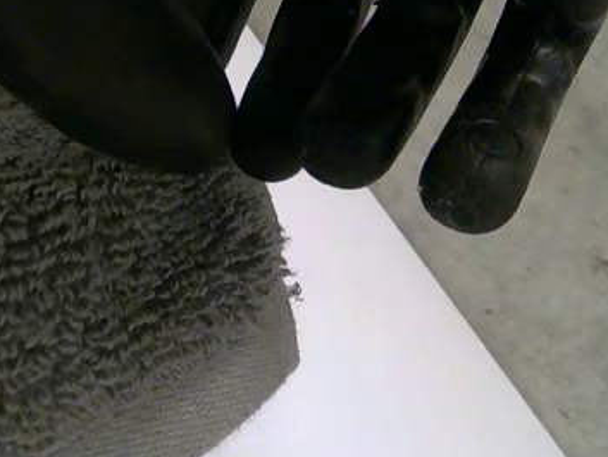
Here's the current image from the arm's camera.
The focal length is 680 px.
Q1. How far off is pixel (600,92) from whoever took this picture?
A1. 18.7 in.

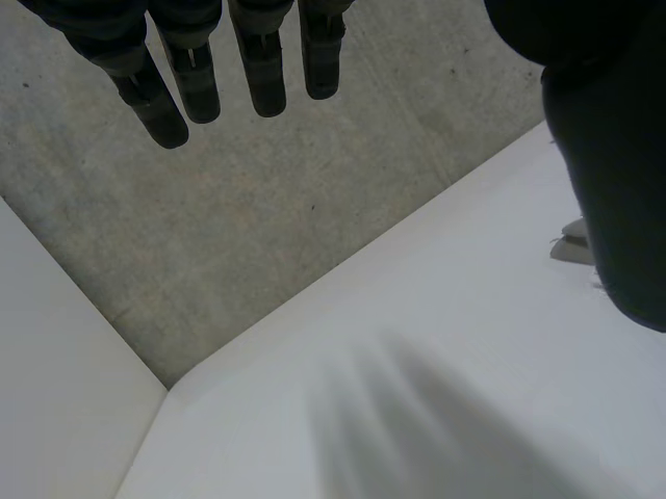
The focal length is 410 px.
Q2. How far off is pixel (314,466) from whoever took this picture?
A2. 10.0 in.

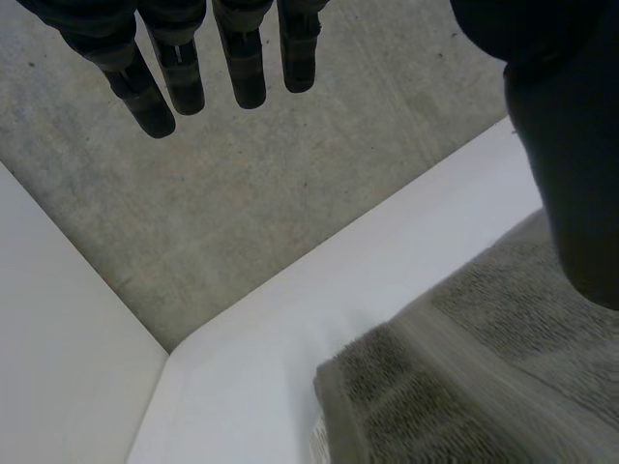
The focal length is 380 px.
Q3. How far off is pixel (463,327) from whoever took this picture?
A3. 10.5 in.

